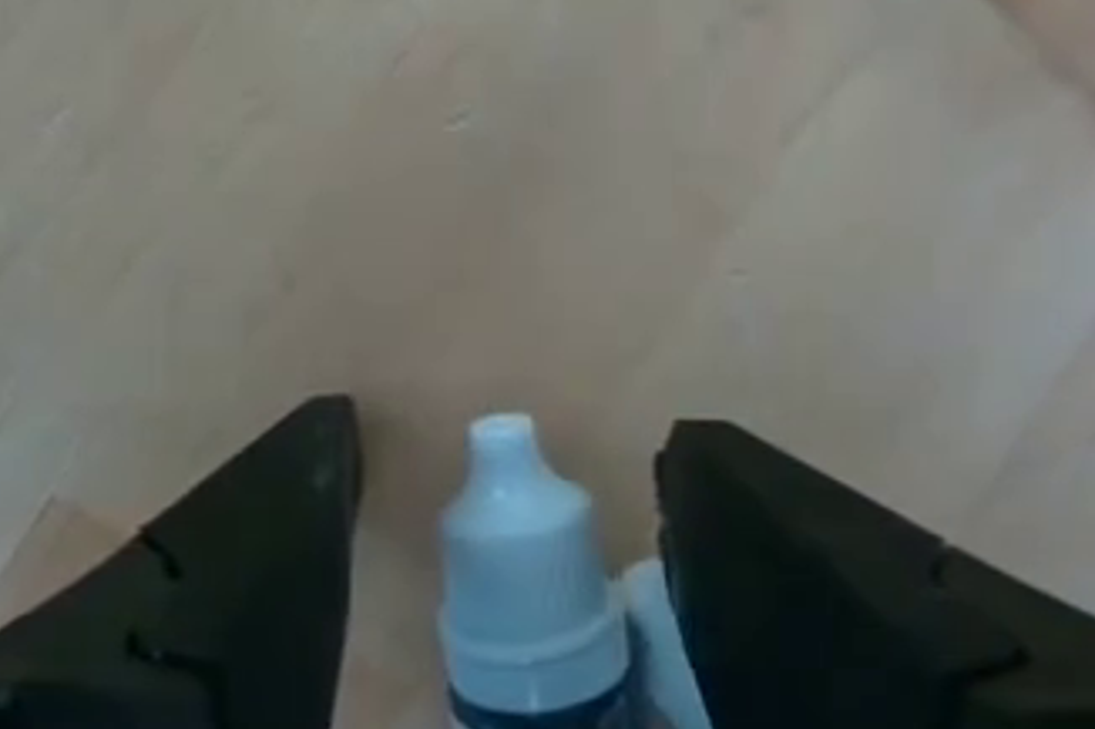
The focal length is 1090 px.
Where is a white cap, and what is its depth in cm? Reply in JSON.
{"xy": [532, 633], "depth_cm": 9.9}
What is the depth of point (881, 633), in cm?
6.5
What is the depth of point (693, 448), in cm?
9.5
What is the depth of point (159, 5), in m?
0.097
